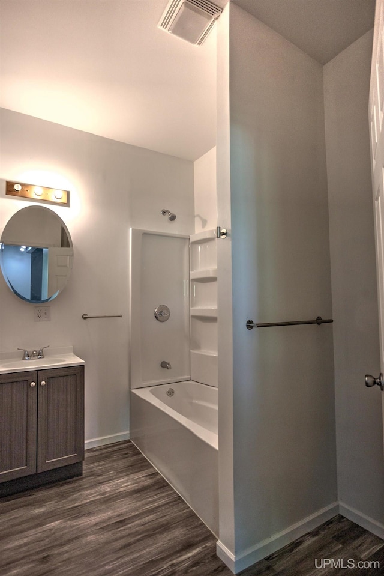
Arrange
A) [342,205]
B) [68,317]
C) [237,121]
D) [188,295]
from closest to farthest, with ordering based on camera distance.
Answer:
[237,121], [342,205], [68,317], [188,295]

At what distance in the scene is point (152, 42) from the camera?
1908 mm

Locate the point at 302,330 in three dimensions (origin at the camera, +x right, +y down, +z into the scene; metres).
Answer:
(0.63, 0.24, 1.82)

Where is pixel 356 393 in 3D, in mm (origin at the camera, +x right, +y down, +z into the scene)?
(941, 606, 1833)

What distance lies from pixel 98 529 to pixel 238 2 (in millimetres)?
2896

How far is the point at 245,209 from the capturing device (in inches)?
63.9

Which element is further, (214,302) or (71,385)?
(214,302)

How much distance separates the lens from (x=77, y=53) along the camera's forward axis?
6.54 ft

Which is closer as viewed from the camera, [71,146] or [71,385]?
[71,385]

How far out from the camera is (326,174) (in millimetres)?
2029

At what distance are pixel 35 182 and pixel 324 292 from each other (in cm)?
242

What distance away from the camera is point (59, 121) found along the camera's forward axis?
2.75 metres

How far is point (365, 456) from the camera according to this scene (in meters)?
1.77

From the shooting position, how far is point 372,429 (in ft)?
5.71

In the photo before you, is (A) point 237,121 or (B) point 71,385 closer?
(A) point 237,121

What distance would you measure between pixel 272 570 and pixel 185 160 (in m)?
3.42

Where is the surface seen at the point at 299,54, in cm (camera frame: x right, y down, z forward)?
(66, -142, 195)

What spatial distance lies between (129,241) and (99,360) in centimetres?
115

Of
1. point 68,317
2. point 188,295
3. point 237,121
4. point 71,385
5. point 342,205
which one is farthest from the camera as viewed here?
point 188,295

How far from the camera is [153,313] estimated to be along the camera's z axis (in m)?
3.19

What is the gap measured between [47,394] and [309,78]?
2.69 metres

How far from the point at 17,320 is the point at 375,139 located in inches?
102

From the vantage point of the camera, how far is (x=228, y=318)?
60.9 inches
